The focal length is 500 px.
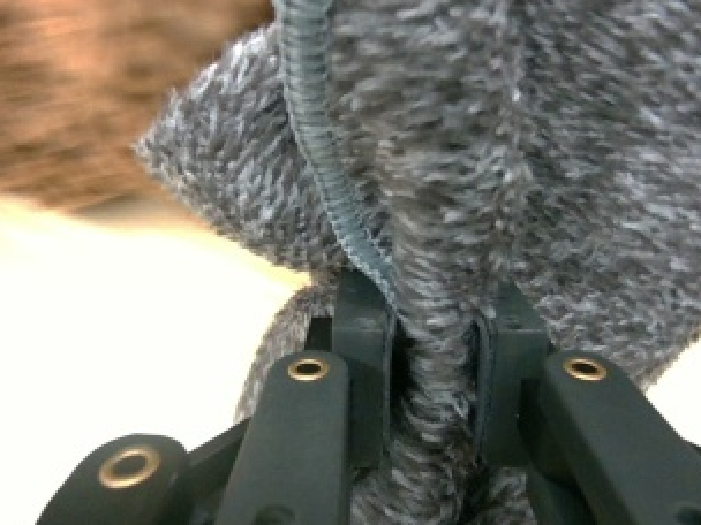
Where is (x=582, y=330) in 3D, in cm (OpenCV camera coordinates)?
(4.4, 1.3, 9.4)

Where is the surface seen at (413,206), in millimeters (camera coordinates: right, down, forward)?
(10, -8, 75)

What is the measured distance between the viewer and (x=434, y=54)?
65 mm

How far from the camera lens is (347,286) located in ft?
0.298

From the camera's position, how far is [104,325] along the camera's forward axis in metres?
0.195

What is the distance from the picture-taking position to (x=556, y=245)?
9.2 cm

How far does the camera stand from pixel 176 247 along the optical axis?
0.207 metres

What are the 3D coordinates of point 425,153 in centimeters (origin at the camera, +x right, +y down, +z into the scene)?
(1.1, -1.6, 7.1)

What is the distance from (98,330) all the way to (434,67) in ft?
0.575

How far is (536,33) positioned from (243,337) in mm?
145

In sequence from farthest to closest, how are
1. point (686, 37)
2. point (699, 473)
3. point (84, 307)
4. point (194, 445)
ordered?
point (84, 307) → point (194, 445) → point (686, 37) → point (699, 473)

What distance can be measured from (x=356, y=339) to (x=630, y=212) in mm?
53

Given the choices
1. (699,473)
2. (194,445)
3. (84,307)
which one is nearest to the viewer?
(699,473)

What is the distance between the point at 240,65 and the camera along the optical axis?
84mm

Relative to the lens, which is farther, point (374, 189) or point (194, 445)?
point (194, 445)

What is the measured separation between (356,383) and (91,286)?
0.162 meters

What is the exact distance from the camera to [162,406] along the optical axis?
0.180m

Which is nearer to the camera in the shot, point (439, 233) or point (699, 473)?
point (699, 473)

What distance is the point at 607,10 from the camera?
0.075m

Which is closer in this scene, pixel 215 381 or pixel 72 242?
pixel 215 381

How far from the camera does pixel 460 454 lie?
87 mm

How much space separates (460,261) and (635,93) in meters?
0.040

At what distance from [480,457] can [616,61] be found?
69 millimetres
